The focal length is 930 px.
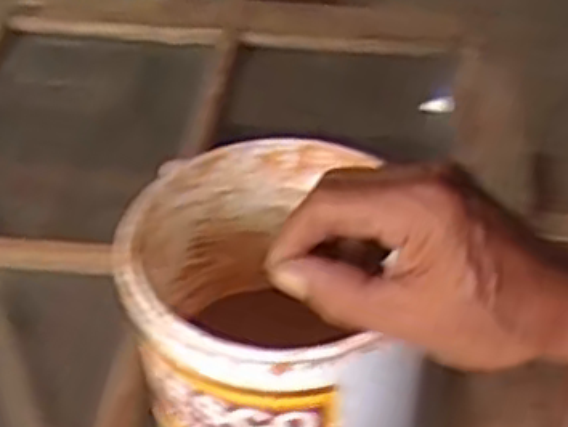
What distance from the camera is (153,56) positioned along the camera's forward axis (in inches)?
39.47

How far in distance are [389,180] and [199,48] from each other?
2.114ft

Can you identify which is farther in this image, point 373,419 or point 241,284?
point 241,284

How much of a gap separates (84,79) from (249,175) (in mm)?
472

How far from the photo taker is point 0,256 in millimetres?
788

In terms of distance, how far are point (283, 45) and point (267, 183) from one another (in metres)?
0.452

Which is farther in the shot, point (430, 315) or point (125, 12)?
point (125, 12)

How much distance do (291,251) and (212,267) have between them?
25.1 cm

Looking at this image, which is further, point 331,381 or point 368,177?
point 331,381

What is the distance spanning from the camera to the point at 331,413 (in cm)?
51.1

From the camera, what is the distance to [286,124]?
3.885ft

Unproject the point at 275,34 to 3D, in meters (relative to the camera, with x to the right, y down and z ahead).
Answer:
(-0.009, -0.195, 1.027)

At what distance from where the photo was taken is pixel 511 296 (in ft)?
1.236

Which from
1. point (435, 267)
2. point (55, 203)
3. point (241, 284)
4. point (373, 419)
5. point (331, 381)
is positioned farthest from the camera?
point (55, 203)

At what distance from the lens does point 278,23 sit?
101.6cm

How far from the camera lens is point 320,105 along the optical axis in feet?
3.739

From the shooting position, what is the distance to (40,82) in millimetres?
1034

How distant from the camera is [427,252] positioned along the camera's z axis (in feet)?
1.227

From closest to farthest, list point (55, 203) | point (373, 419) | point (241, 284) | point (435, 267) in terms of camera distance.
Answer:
point (435, 267) < point (373, 419) < point (241, 284) < point (55, 203)

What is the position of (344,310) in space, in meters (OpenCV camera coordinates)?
(0.026, 0.042, 0.397)

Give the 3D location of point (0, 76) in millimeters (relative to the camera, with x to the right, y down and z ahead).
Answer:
(-304, -147, 1029)

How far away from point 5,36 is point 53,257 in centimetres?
37.0

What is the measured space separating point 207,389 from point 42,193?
1.657ft
